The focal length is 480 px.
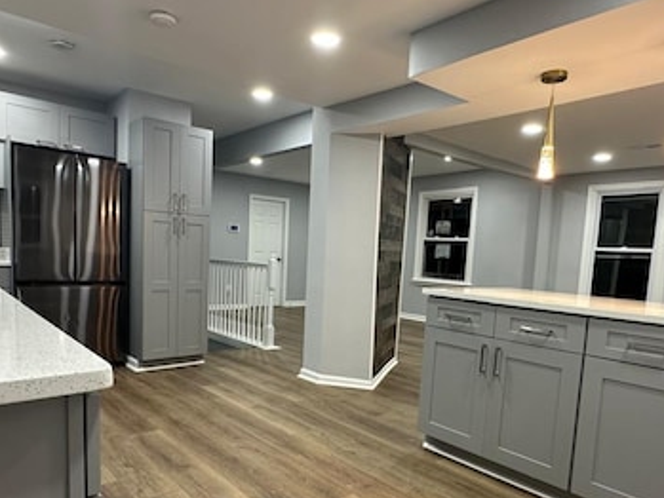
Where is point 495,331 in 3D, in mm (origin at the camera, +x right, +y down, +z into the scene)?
(858, 450, 2474)

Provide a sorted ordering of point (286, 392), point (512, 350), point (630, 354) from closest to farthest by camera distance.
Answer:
1. point (630, 354)
2. point (512, 350)
3. point (286, 392)

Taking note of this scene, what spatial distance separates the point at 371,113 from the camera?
12.6 ft

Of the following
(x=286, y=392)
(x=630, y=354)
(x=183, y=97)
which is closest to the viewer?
(x=630, y=354)

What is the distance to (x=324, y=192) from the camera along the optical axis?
4156 mm

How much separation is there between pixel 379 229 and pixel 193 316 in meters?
1.96

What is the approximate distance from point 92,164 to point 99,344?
157cm

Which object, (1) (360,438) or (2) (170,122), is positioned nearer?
(1) (360,438)

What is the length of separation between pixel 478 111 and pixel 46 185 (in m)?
3.35

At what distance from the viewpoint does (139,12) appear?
2543mm

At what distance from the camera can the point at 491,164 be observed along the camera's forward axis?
6.13 meters

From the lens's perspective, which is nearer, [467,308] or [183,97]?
[467,308]

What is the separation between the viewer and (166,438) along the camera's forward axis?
2.78 meters

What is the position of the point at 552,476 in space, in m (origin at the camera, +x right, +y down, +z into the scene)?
(1.05, 1.09, 2.17)

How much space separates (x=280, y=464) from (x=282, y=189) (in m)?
6.87

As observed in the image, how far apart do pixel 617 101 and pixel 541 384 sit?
251cm

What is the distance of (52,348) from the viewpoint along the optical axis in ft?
3.02

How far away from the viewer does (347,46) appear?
2890mm

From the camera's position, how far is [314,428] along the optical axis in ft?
9.98

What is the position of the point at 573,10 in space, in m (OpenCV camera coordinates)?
(0.96, -0.93, 2.02)

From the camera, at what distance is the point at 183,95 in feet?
15.1

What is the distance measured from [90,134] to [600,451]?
15.3 feet
